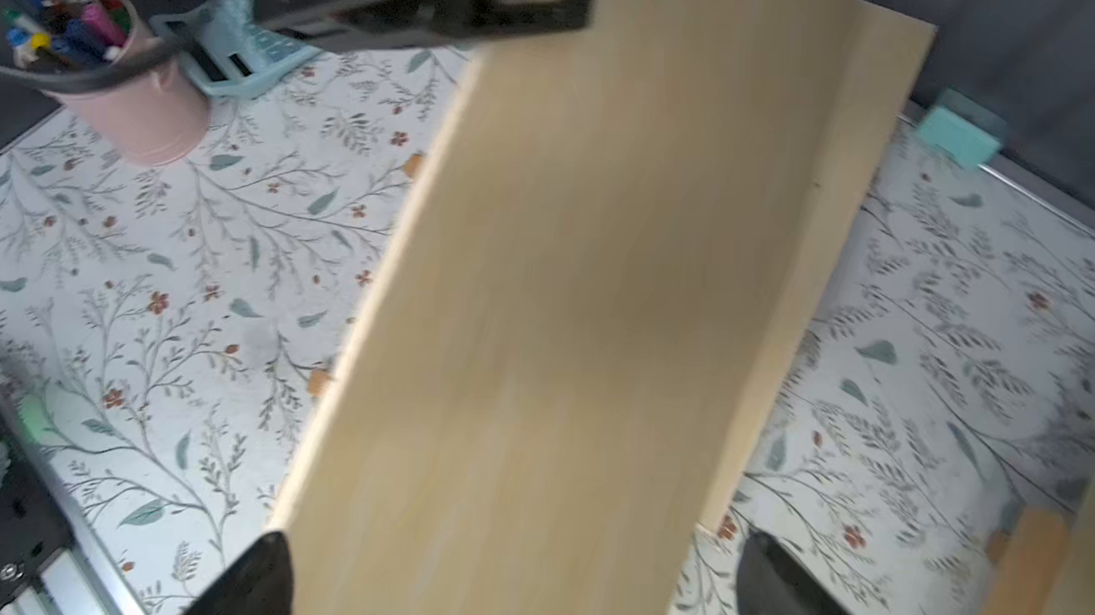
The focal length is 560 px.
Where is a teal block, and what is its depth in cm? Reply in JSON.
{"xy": [960, 133], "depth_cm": 48.6}
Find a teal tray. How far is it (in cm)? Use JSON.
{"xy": [241, 52], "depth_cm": 56.1}
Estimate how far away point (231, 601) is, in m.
0.070
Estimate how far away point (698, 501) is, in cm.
36.5
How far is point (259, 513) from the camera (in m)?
0.420
